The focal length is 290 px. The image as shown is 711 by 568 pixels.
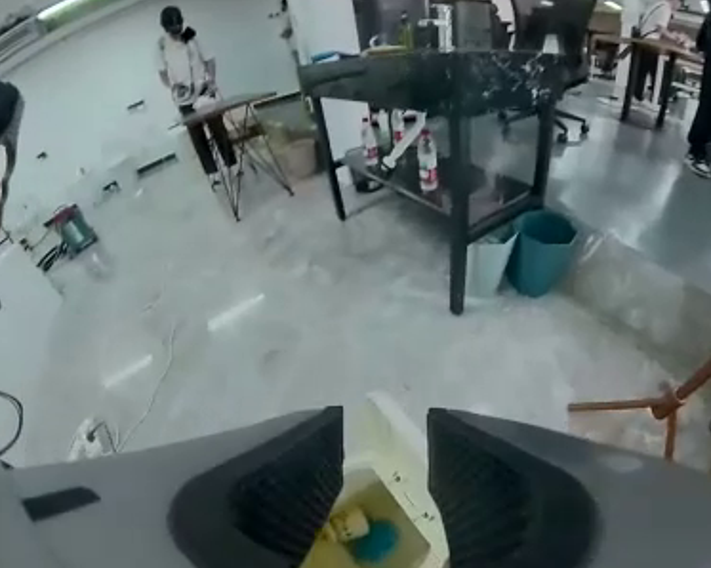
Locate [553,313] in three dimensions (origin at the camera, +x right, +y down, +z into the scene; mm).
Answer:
(766, 119, 968)

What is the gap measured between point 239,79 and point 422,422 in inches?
220.27

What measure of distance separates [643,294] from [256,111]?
5424 mm

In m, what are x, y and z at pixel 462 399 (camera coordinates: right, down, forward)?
(0.328, 0.363, 0.828)

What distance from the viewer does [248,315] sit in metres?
1.277

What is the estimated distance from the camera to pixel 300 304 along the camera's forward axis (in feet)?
4.172

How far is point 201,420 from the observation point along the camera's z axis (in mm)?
935

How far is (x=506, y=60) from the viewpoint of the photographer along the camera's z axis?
0.524 m

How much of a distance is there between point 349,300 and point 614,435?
1.080m

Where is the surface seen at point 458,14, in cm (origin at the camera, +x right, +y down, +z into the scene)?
(82.4, -229.8, 179.4)

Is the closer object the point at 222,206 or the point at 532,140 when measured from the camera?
the point at 532,140

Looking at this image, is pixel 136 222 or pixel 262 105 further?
pixel 262 105

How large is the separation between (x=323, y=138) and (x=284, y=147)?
109.6cm

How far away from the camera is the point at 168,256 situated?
1.841 m

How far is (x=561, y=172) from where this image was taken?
3.747ft

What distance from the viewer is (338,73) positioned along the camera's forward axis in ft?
2.966

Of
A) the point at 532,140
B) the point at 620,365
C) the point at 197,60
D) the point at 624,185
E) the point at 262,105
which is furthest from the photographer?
the point at 262,105

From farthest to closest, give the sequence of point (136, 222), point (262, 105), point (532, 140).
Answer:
point (262, 105), point (136, 222), point (532, 140)

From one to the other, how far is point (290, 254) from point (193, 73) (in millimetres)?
2066

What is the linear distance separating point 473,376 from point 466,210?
532mm

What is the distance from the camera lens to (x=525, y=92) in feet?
1.990

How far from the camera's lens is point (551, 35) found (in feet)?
3.494

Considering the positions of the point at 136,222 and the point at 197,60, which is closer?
the point at 197,60
